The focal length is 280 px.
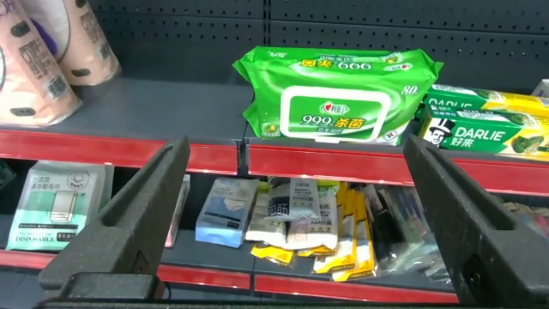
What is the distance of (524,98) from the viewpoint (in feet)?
1.229

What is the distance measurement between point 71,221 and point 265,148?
617mm

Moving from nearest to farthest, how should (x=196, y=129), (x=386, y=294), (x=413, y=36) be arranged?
(x=196, y=129) → (x=413, y=36) → (x=386, y=294)

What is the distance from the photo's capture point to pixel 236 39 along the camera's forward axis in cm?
58.0

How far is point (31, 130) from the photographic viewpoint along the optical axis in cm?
39.2

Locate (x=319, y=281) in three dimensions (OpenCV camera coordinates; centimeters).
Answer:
(10.4, 28.7, 66.0)

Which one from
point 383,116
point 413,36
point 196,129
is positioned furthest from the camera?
point 413,36

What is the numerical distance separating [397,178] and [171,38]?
50.2 centimetres

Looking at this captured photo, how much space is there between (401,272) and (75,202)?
80.3cm

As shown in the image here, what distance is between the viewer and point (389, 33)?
549 millimetres

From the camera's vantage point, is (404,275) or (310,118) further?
(404,275)

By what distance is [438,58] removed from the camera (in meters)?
0.568

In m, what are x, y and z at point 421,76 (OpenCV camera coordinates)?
(0.149, -0.080, 0.292)

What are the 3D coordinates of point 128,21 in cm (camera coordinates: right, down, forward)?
(-28.8, -26.6, 56.7)

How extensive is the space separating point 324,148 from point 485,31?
428mm

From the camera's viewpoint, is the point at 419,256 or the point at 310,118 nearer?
the point at 310,118

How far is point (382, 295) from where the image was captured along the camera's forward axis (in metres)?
0.649

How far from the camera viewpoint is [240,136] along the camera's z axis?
0.382m

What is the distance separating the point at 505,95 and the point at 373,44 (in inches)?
10.11

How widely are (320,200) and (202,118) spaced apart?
0.425m

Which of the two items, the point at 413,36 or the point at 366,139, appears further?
the point at 413,36

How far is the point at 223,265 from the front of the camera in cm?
68.3

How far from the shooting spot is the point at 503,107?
0.370 meters
